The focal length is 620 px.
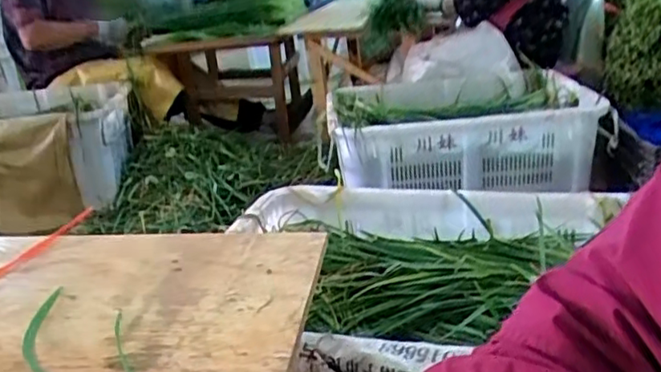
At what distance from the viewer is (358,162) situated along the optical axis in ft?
4.538

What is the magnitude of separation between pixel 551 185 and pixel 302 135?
3.436ft

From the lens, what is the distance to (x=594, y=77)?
172.6 cm

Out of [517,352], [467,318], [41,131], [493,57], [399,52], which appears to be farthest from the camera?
[399,52]

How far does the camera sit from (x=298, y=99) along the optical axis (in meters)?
2.214

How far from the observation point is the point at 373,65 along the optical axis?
2.299 meters

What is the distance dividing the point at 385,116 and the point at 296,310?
1013 mm

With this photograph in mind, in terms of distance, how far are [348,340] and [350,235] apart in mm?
384

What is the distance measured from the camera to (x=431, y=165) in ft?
4.488

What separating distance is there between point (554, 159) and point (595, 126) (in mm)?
113

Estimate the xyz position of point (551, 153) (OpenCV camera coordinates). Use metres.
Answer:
(0.494, -0.073, 1.378)

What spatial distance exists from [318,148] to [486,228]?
699mm

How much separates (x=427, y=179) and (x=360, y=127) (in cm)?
19.6

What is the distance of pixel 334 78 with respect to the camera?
2229 millimetres

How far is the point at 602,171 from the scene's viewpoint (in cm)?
149.8

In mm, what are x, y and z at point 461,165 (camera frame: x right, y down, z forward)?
(295, -46, 1386)

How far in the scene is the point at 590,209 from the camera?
0.950m

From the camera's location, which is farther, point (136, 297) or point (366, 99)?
point (366, 99)

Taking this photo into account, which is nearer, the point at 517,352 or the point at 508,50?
the point at 517,352

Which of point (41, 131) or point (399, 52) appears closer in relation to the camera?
point (41, 131)

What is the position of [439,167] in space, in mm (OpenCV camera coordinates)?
(244, -42, 1375)

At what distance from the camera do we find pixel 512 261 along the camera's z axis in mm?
894

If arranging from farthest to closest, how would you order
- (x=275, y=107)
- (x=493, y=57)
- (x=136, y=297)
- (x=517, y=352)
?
(x=275, y=107) > (x=493, y=57) > (x=136, y=297) > (x=517, y=352)
